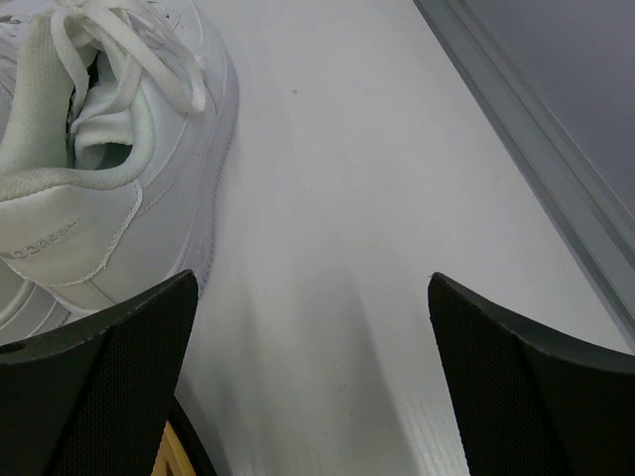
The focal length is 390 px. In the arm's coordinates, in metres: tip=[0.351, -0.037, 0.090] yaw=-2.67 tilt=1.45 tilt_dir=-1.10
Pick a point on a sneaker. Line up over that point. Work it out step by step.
Sneaker: pixel (122, 118)
Spot straight below the gripper: (316, 341)
Gap right in the picture ≈ -0.091 m
Gap up in the picture ≈ 0.083 m
Picture right, in the arm's axes = (cos(yaw), sin(yaw)) = (cos(-2.67), sin(-2.67)) = (-0.891, -0.454)
Picture up, in the arm's axes = (-sin(yaw), cos(yaw)) = (0.454, -0.891)
Move = gap right × picture right + gap up × picture up = -0.091 × (-0.891, -0.454) + 0.083 × (0.454, -0.891) = (0.119, -0.033) m
Goal = tip + move = (0.351, -0.037) + (0.119, -0.033) = (0.470, -0.070) m
Length of the move = √(0.119² + (-0.033)²) = 0.123 m
Lined up before the move (within 0.02 m)? 0.123 ≥ 0.02, so no
